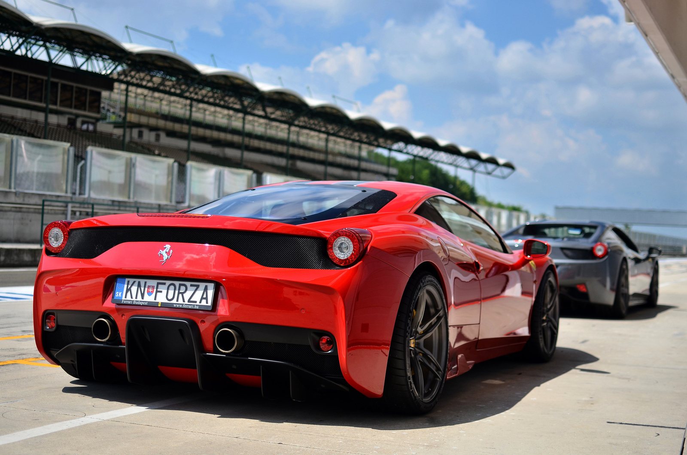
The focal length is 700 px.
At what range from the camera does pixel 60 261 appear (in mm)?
3551

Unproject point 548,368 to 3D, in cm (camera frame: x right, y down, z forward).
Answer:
(161, 111, 548)

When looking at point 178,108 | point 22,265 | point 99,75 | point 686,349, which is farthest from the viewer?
point 178,108

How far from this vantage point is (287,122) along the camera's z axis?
40.9 meters

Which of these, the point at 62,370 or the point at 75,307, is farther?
the point at 62,370

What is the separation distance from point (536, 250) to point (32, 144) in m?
17.8

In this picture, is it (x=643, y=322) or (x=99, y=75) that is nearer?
(x=643, y=322)

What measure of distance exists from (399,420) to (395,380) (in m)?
0.26

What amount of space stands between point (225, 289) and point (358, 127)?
43.8 meters

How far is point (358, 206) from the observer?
12.5 feet

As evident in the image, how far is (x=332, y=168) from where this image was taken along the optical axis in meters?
69.4

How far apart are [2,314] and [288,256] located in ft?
16.7

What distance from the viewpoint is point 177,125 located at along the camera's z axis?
56219 mm

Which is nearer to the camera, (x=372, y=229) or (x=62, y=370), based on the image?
(x=372, y=229)

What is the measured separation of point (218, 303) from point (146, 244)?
505 mm

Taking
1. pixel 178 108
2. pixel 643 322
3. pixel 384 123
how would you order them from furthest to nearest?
pixel 178 108 → pixel 384 123 → pixel 643 322

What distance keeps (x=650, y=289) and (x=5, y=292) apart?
948 centimetres

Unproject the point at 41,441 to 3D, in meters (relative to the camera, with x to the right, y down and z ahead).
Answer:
(-1.23, 0.87, 2.85)

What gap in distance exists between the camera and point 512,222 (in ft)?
159

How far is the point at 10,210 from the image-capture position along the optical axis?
62.6 feet

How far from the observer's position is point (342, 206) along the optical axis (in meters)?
3.80

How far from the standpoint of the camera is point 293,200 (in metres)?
4.12

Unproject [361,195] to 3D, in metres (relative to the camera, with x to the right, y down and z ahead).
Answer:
(0.11, -0.19, 4.04)
